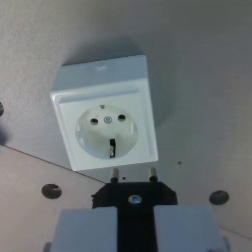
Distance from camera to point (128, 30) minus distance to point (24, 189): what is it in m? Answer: -0.068
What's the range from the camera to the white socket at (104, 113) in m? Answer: 0.214
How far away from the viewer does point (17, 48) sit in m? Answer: 0.228
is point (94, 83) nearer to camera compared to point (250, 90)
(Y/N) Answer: Y
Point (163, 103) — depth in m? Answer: 0.246
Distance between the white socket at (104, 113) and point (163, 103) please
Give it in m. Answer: 0.053
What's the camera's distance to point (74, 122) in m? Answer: 0.201
